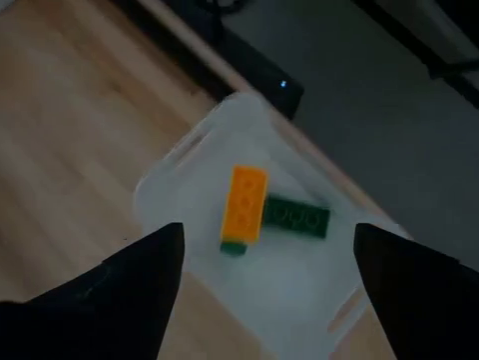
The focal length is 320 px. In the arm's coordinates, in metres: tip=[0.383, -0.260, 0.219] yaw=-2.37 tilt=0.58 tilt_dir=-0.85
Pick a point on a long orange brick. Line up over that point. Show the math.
Long orange brick: pixel (244, 204)
Spot straight below the gripper: (247, 247)
Error right in the picture ≈ -0.003 m
Error up in the picture ≈ 0.035 m
Picture right, in the arm's axes = (cos(yaw), sin(yaw)) = (cos(-2.37), sin(-2.37)) = (-0.717, -0.697)
Picture up, in the arm's axes = (-sin(yaw), cos(yaw)) = (0.697, -0.717)
Move = error right × picture right + error up × picture up = -0.003 × (-0.717, -0.697) + 0.035 × (0.697, -0.717) = (0.027, -0.023) m
New position = tip + move = (0.383, -0.260) + (0.027, -0.023) = (0.410, -0.283) m
Length of the move = √(0.027² + (-0.023)²) = 0.035 m
Lined up already (within 0.02 m)? 0.035 ≥ 0.02, so no
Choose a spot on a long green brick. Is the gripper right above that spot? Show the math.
Long green brick: pixel (296, 217)
Spot straight below the gripper: (247, 247)
Error right in the picture ≈ 0.048 m
Error up in the picture ≈ 0.028 m
Picture right, in the arm's axes = (cos(yaw), sin(yaw)) = (cos(-2.37), sin(-2.37)) = (-0.717, -0.697)
Picture up, in the arm's axes = (-sin(yaw), cos(yaw)) = (0.697, -0.717)
Move = error right × picture right + error up × picture up = 0.048 × (-0.717, -0.697) + 0.028 × (0.697, -0.717) = (-0.015, -0.054) m
New position = tip + move = (0.383, -0.260) + (-0.015, -0.054) = (0.368, -0.314) m
Length of the move = √((-0.015)² + (-0.054)²) = 0.056 m
Lined up (within 0.02 m)? 0.056 ≥ 0.02, so no
